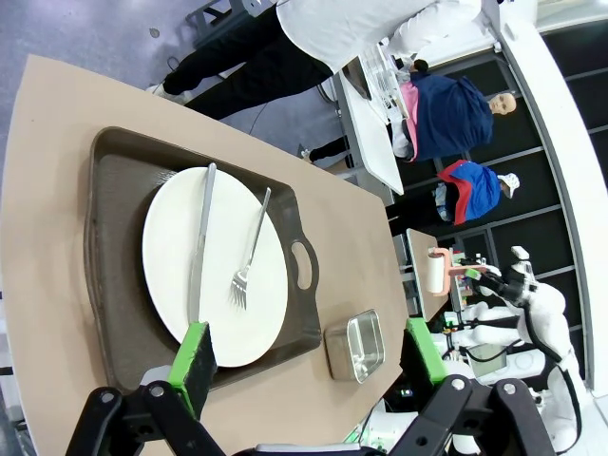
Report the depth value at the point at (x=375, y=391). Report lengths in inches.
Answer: 30.7
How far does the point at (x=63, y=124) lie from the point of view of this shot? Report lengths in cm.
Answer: 28.6
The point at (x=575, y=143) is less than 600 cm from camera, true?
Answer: Yes.
